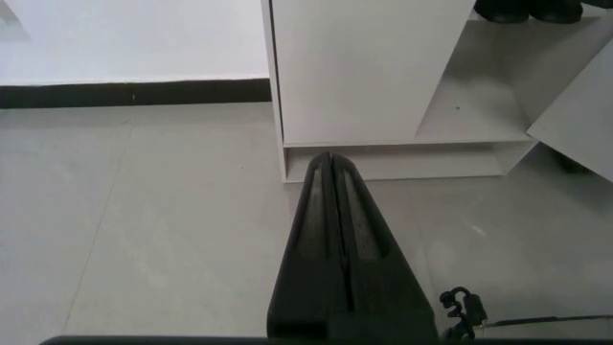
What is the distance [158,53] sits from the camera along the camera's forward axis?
613 millimetres

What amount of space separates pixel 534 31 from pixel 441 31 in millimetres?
269

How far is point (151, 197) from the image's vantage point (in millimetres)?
583

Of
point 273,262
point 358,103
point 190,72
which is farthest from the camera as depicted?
point 190,72

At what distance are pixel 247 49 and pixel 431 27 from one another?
379mm

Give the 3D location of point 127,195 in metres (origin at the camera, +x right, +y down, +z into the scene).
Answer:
(-0.329, 0.039, 0.586)

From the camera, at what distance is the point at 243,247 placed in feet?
1.741

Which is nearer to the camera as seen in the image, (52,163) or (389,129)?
(389,129)

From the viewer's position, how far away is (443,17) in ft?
1.095

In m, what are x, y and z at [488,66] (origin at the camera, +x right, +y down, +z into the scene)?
(0.345, -0.204, 0.585)

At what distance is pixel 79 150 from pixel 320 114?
0.524m

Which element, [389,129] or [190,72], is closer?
[389,129]

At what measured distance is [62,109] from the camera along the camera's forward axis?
702 mm

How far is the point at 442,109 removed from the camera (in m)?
0.535

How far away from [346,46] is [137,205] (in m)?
0.462

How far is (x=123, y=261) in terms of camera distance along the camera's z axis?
0.518 meters

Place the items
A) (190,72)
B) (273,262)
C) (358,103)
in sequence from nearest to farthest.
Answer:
(358,103) → (273,262) → (190,72)

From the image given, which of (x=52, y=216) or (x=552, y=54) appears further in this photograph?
(x=52, y=216)

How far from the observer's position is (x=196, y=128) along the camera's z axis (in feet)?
2.215

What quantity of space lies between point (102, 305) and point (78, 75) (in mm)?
463

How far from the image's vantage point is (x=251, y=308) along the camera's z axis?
0.478 meters

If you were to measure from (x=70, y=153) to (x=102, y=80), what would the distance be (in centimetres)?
16.4

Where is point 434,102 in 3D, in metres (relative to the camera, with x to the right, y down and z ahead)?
(0.226, -0.127, 0.544)
